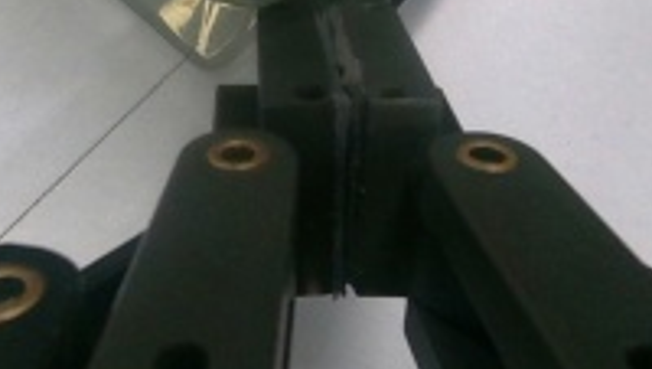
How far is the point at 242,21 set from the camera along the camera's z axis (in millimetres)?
96

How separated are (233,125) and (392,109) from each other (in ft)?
0.057

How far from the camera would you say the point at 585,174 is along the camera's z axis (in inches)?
5.02

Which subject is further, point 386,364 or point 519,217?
point 386,364

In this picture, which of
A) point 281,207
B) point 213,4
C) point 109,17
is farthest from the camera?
point 109,17

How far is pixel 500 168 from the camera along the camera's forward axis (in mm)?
66

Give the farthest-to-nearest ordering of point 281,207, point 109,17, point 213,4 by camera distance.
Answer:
1. point 109,17
2. point 213,4
3. point 281,207

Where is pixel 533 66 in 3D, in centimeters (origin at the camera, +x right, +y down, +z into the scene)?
(3.7, -2.2, 13.0)

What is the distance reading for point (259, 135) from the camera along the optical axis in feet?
0.222

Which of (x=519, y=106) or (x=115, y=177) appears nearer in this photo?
(x=115, y=177)

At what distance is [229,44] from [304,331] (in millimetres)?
45

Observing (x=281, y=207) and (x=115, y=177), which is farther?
(x=115, y=177)

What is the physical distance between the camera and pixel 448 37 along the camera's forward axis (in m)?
0.127

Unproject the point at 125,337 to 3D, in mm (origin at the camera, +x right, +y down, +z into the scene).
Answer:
(-13, 10, 47)

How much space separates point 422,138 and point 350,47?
14 mm

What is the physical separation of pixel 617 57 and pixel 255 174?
97 mm

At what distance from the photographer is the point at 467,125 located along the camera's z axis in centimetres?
12.4

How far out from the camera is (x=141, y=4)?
0.109 meters

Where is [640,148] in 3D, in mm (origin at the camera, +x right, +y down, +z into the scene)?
(56, -7, 132)

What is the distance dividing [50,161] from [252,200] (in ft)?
0.187

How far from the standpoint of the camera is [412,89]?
2.78 inches

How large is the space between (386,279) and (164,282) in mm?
31

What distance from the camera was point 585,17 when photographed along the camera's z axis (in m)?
0.135
